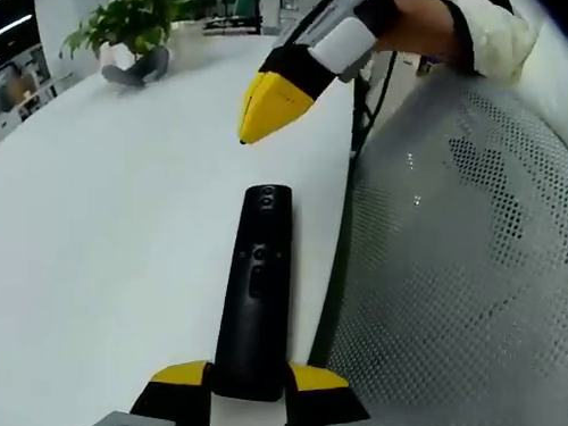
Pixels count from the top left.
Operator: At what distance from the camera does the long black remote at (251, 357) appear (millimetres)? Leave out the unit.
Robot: 106
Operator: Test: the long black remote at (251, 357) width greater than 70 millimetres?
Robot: No
